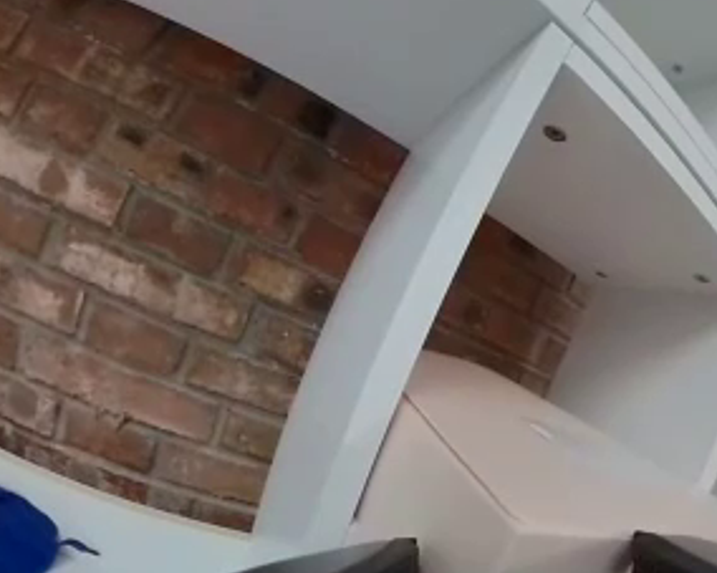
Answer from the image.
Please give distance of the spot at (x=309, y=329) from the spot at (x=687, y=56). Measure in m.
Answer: 0.583 m.
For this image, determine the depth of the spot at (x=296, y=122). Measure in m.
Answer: 0.442 m.
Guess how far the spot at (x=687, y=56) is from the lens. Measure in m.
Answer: 0.346 m.
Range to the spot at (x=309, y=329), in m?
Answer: 0.446 m.
